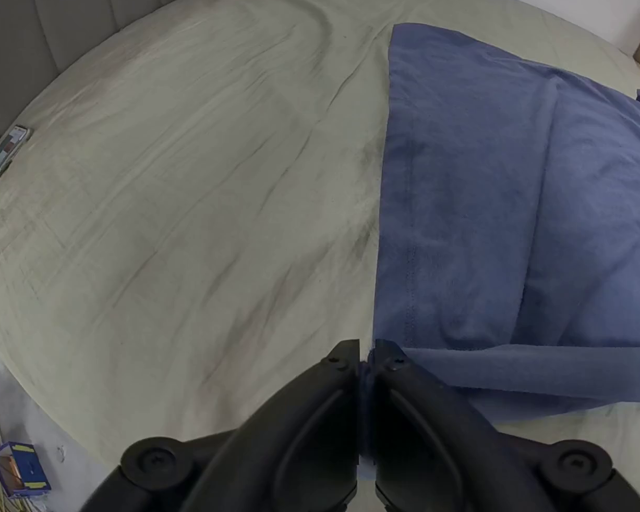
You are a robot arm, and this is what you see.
Which has the larger distance to the camera, the point at (131, 104) or the point at (436, 133)?

The point at (131, 104).

Calculate the distance from the point at (411, 216) to the point at (386, 140). [centimetres] No need to be exact. Spell it out.

Seven centimetres.

Which of the point at (243, 77) or the point at (411, 216) is the shorter distance from the camera?

The point at (411, 216).

How much distance lies between the point at (243, 77) and the point at (131, 104), point to point in centimetres? No need to be exact. Spell it out.

Thirteen centimetres.

